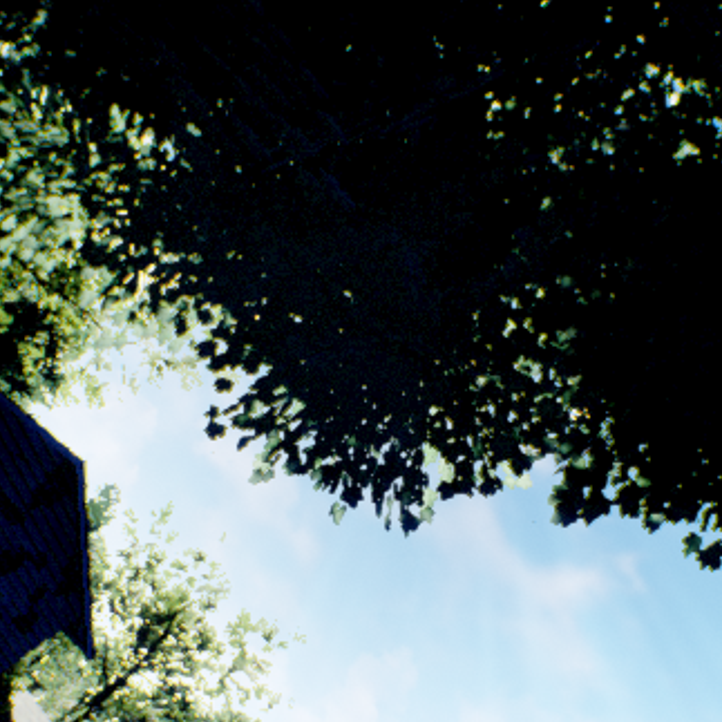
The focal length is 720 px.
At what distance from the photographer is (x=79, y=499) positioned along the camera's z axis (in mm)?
18729

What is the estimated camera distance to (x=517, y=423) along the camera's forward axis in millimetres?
6956

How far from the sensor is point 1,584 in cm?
1826

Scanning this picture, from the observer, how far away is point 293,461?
749 cm

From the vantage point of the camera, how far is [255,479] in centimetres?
762

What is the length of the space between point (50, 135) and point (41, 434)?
22.5ft

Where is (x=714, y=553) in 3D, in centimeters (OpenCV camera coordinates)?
(305, 169, 593)

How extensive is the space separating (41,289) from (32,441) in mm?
25229

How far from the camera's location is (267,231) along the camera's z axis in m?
6.85

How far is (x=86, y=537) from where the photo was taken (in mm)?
19137

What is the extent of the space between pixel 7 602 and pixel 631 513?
58.0ft

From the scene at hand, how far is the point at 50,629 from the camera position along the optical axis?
1975cm

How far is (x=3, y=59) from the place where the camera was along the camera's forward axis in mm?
10999

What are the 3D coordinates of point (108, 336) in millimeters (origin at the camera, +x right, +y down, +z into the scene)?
(-5051, -324, 14727)

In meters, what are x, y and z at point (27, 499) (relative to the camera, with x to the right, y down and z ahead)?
(-8.62, 3.72, 18.24)
